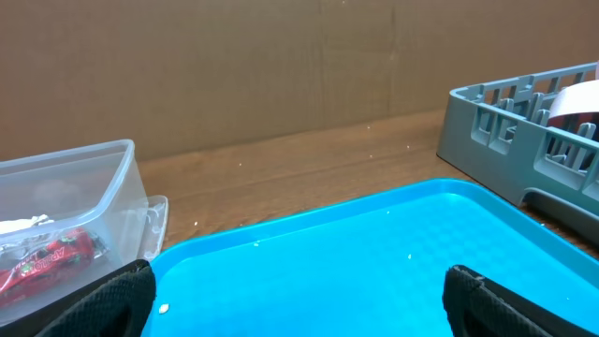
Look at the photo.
measured fingertip distance to the grey dish rack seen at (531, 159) ... 36.6 centimeters
